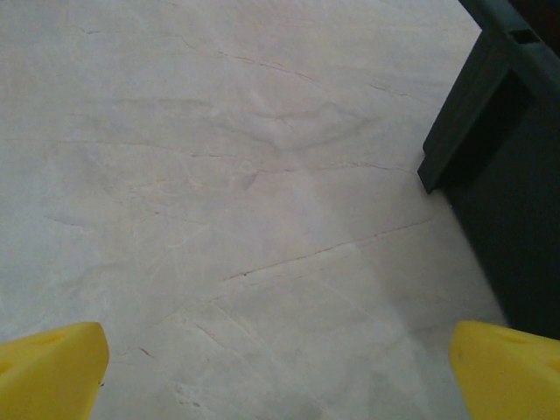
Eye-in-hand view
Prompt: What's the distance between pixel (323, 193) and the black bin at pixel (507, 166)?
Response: About 3.0 inches.

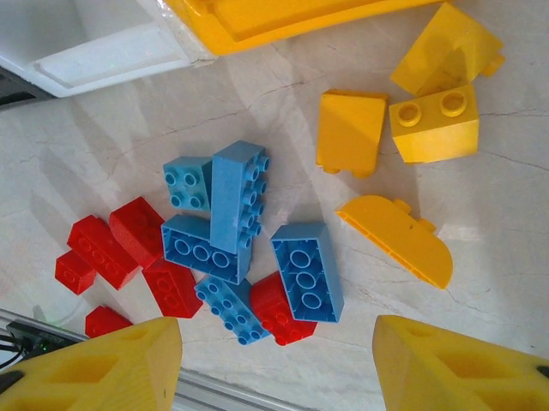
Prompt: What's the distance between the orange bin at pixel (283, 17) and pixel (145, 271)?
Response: About 8.5 inches.

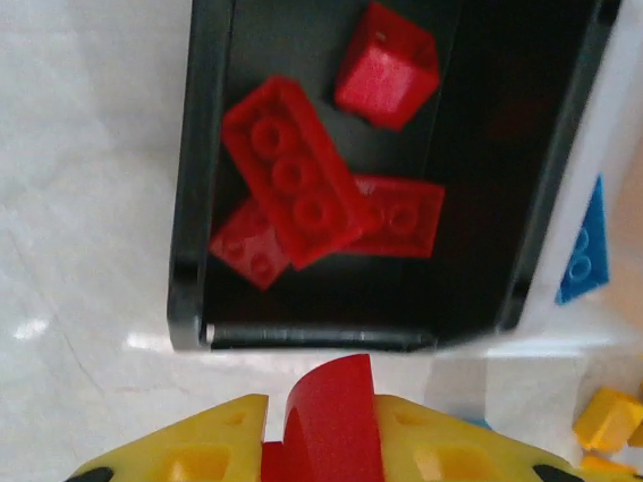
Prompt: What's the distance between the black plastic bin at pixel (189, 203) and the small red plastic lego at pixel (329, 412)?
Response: About 2.6 inches.

